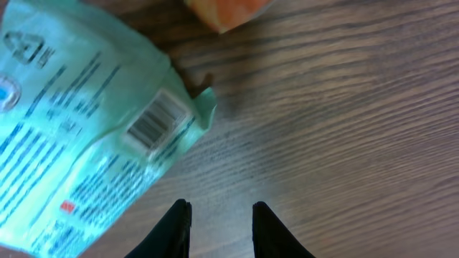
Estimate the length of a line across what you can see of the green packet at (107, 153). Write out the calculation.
Actual size ≈ 9.6 cm
Edges: (107, 14), (107, 228)
Apparent size = 228 - 14 = 214 px
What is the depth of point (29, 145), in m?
0.084
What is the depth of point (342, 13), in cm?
10.2
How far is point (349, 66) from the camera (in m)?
0.115
